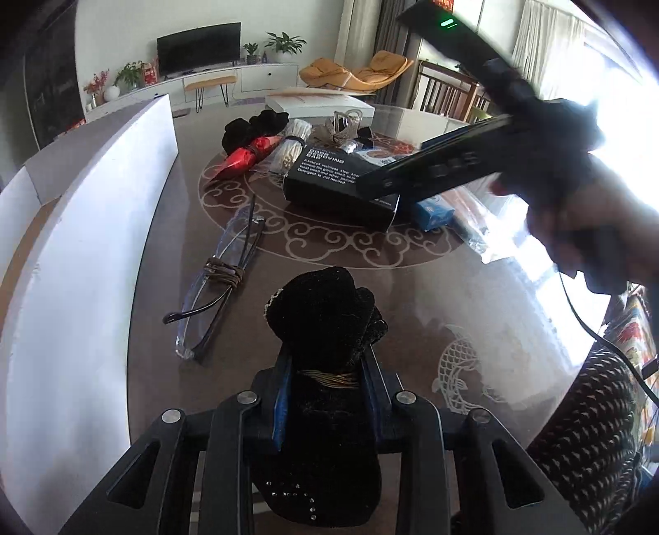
Which of these two is further from the camera: the surface at x=346, y=403, the surface at x=445, y=99? Tell me briefly. Looks like the surface at x=445, y=99.
Point to a black velvet pouch, then give the depth in millimetres. If something is missing from the image, reply null. x=325, y=313, 106 mm
